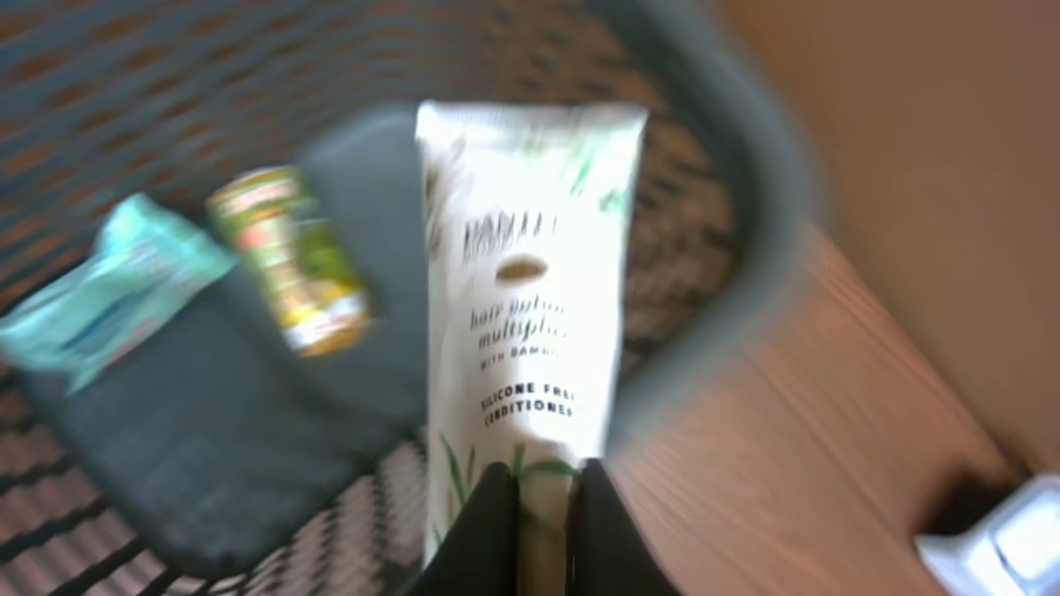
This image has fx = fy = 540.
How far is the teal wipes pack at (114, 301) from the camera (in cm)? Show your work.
Real size ~ 6.4 cm
Edges: (80, 265), (147, 336)
Apparent size = sqrt((147 - 80)**2 + (336 - 265)**2) = 98 px
Depth = focal length * real size / apparent size = 540 * 6.4 / 98 = 35.3 cm
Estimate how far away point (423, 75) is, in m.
0.422
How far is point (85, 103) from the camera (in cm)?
29.2
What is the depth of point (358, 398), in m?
0.416
